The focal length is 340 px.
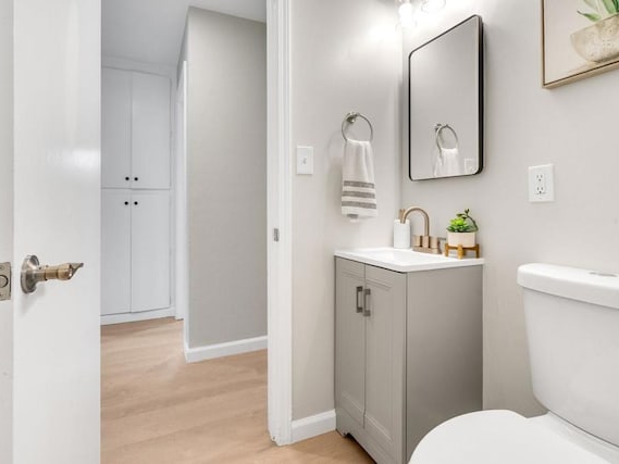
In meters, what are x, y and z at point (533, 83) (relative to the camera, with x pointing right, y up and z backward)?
(0.76, 0.51, -1.18)

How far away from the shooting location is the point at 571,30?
1044 mm

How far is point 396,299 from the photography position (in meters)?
1.21

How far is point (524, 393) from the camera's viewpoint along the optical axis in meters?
1.22

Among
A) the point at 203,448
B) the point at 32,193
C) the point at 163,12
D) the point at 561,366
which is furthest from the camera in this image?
the point at 163,12

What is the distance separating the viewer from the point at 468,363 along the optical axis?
4.36 ft

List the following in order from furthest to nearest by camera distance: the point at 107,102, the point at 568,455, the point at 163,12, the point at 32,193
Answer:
1. the point at 107,102
2. the point at 163,12
3. the point at 568,455
4. the point at 32,193

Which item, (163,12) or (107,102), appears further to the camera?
(107,102)

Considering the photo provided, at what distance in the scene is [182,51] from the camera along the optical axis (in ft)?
9.31

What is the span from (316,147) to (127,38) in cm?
223

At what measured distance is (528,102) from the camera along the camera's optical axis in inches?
47.4

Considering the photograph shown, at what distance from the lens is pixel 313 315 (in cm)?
157

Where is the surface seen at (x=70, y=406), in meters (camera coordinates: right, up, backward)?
(-0.57, -0.41, -0.81)

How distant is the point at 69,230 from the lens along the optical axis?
0.81 metres

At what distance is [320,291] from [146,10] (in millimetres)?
2325

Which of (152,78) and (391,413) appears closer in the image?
(391,413)

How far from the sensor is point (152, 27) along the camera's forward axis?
8.54 feet

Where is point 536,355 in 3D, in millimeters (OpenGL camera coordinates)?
(658, -360, -1005)

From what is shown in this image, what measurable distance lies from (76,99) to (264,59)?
1943 millimetres

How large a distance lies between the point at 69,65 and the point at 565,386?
58.8 inches

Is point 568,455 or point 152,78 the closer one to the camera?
point 568,455

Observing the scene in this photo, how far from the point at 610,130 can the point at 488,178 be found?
0.40m

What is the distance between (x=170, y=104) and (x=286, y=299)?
261cm
